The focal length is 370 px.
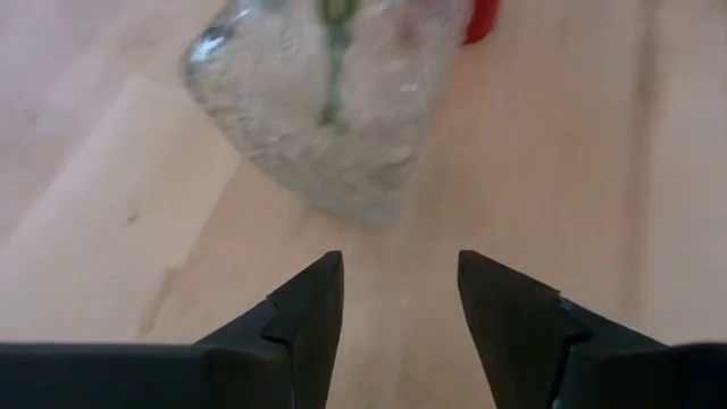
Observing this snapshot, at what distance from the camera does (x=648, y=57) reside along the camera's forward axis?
21.5 centimetres

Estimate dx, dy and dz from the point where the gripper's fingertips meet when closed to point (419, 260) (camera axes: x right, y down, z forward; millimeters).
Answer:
(14, 5, 61)

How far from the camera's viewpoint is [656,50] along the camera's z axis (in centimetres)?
21.7

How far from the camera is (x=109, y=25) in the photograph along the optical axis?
25.3cm

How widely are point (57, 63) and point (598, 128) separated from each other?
1.099ft

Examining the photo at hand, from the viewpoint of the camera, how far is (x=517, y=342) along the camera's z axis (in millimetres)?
73

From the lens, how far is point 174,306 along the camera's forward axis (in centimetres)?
16.8

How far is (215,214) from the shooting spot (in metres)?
0.187

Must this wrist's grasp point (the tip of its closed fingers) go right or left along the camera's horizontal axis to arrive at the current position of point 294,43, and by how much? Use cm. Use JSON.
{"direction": "left", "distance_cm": 3.0}

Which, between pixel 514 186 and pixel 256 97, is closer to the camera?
pixel 256 97

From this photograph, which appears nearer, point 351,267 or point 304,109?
point 304,109

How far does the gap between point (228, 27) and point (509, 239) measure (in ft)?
0.468

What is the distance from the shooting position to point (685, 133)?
0.629 ft

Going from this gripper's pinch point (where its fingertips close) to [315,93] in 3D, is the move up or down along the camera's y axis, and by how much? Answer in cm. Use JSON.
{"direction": "up", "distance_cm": 5.2}

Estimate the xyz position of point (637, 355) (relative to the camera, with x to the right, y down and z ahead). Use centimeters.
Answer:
(3.3, 1.8, 4.4)

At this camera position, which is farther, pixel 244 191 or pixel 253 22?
pixel 244 191

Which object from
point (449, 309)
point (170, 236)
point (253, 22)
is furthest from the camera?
point (170, 236)

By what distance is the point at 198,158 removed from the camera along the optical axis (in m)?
0.202

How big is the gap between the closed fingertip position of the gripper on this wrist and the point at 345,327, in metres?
0.063

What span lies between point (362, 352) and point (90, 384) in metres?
0.129

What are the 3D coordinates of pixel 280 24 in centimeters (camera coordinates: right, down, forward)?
(-2.4, -5.0, 10.0)

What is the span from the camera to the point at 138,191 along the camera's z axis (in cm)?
19.5

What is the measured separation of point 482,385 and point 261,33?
5.85 inches

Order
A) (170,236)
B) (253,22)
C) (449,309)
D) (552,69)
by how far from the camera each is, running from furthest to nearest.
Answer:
1. (552,69)
2. (170,236)
3. (449,309)
4. (253,22)

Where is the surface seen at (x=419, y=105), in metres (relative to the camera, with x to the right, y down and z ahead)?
(0.015, -0.030, 0.107)

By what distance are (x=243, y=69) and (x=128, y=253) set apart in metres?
0.129
